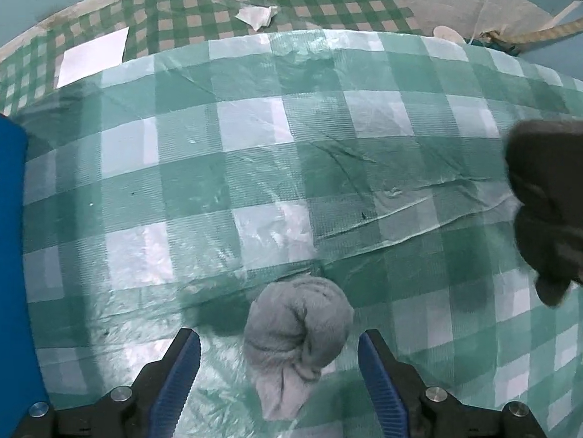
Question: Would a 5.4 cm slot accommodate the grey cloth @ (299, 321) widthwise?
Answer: Yes

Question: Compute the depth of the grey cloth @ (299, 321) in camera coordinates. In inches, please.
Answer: I'd say 4.3 in.

